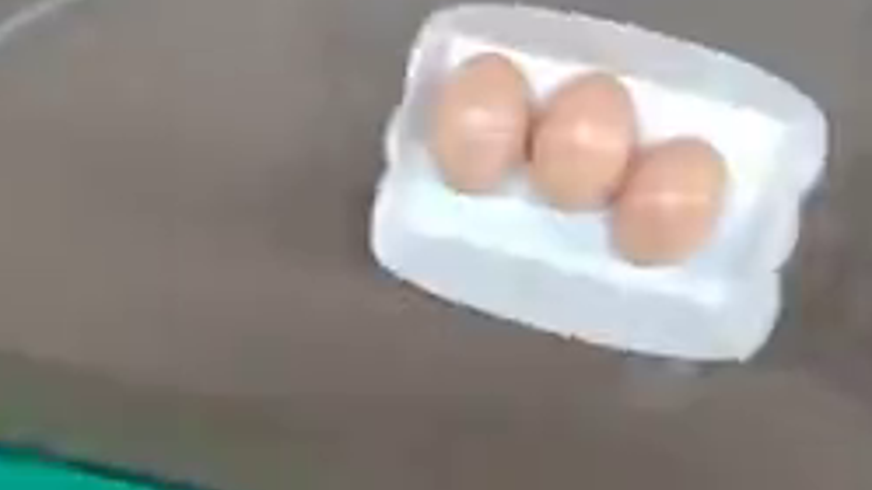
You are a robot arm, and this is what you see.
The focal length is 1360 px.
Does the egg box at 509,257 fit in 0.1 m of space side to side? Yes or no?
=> no
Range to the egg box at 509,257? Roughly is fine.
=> I'd say 57 cm.
